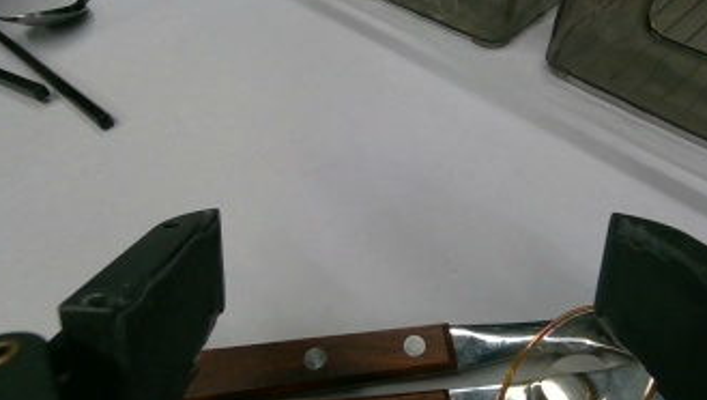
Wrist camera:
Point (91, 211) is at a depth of 18 centimeters.
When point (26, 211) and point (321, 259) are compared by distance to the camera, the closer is point (321, 259).
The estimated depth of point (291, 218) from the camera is 17 centimeters.
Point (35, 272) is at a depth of 16 centimeters.
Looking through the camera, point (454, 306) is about 14 centimeters away.
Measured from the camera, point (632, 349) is 8 centimeters away.
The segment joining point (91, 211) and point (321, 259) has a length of 9 centimeters.
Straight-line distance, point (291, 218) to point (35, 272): 9 centimeters.
